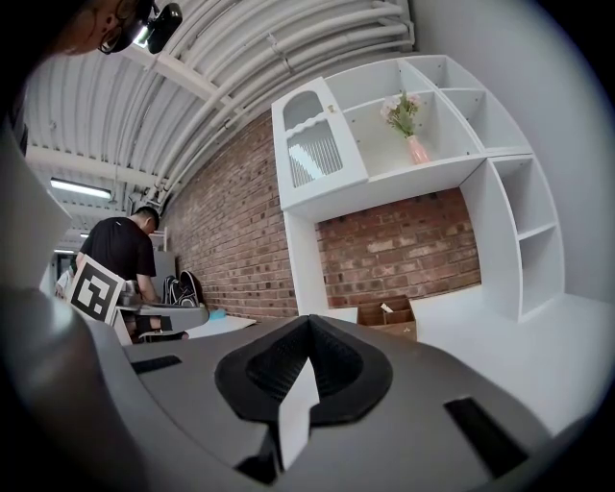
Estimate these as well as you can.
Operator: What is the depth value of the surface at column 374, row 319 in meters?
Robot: About 0.492 m
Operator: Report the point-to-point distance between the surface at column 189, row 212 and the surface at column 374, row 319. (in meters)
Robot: About 2.233 m
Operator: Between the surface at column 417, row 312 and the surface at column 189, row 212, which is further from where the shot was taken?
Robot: The surface at column 189, row 212
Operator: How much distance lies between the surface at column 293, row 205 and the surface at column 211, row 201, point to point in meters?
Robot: About 1.307 m
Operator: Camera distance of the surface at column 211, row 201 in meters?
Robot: About 1.314 m
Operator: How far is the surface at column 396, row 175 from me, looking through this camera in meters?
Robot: About 0.353 m
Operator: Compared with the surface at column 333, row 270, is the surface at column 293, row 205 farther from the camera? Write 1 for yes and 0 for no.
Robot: 0
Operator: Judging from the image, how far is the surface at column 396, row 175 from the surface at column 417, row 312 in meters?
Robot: About 0.513 m
